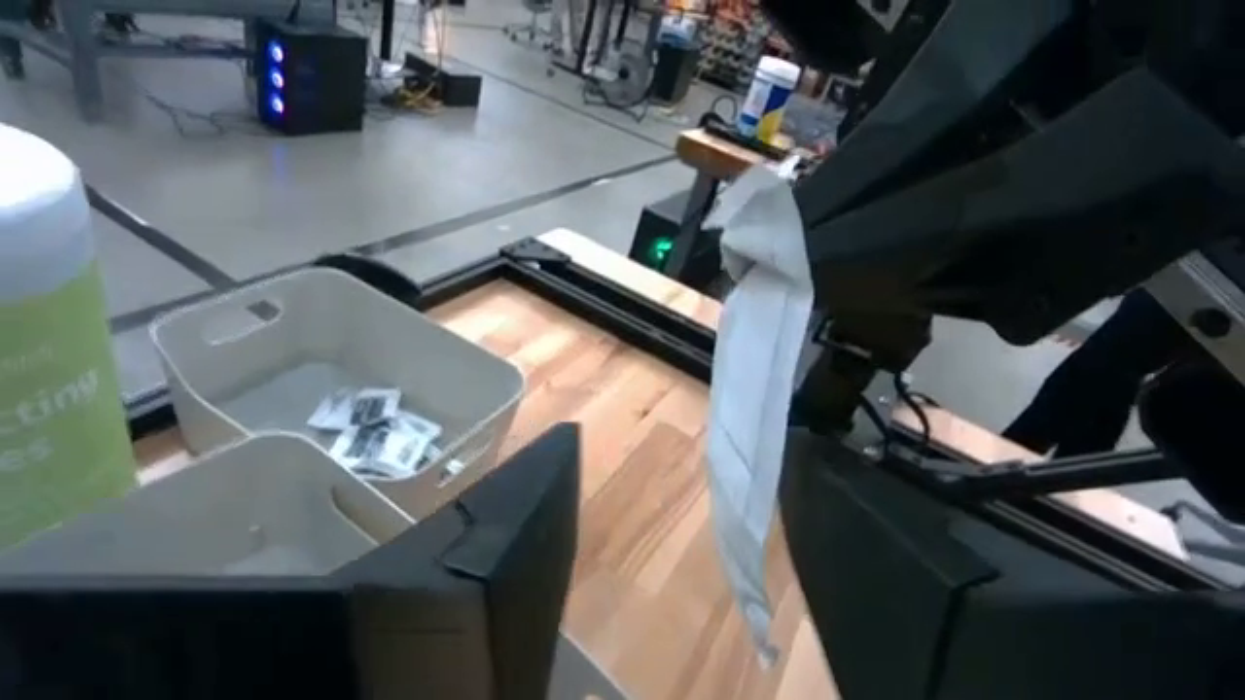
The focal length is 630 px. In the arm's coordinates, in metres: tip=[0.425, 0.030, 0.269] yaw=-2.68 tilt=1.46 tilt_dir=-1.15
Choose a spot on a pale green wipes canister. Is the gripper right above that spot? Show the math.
Pale green wipes canister: pixel (67, 455)
Going straight down, the gripper lands at: (684, 464)
Error right in the image ≈ -0.194 m
Error up in the image ≈ 0.111 m
Image right, in the arm's axes = (cos(yaw), sin(yaw)) = (cos(-2.68), sin(-2.68)) = (-0.895, -0.445)
Image up, in the arm's axes = (-sin(yaw), cos(yaw)) = (0.445, -0.895)
Move = error right × image right + error up × image up = -0.194 × (-0.895, -0.445) + 0.111 × (0.445, -0.895) = (0.223, -0.013) m
New position = tip + move = (0.425, 0.030) + (0.223, -0.013) = (0.648, 0.017) m
Length of the move = √(0.223² + (-0.013)²) = 0.223 m
Lined up (within 0.02 m)? 0.223 ≥ 0.02, so no
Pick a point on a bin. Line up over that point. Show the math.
Bin: pixel (300, 337)
Going straight down, the gripper lands at: (684, 464)
Error right in the image ≈ -0.201 m
Error up in the image ≈ 0.337 m
Image right, in the arm's axes = (cos(yaw), sin(yaw)) = (cos(-2.68), sin(-2.68)) = (-0.895, -0.445)
Image up, in the arm's axes = (-sin(yaw), cos(yaw)) = (0.445, -0.895)
Move = error right × image right + error up × image up = -0.201 × (-0.895, -0.445) + 0.337 × (0.445, -0.895) = (0.330, -0.212) m
New position = tip + move = (0.425, 0.030) + (0.330, -0.212) = (0.755, -0.182) m
Length of the move = √(0.330² + (-0.212)²) = 0.392 m
Lined up already (within 0.02 m)? 0.392 ≥ 0.02, so no
